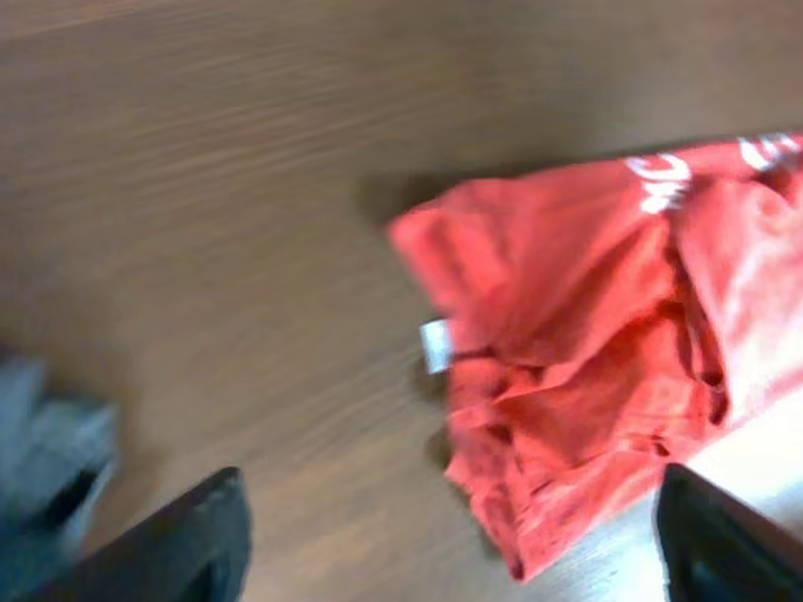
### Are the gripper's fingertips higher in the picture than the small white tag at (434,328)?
no

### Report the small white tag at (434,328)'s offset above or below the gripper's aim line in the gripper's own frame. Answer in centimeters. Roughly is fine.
10cm down

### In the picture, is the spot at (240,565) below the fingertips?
yes

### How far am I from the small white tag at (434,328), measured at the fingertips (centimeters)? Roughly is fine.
27cm

